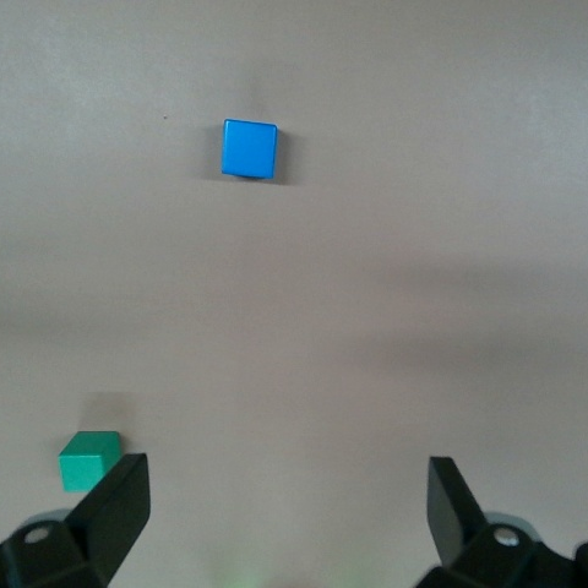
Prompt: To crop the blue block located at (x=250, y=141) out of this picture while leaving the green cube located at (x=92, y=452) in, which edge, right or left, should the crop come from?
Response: Right.

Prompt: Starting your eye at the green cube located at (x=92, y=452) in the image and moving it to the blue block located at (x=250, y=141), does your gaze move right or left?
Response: Right.

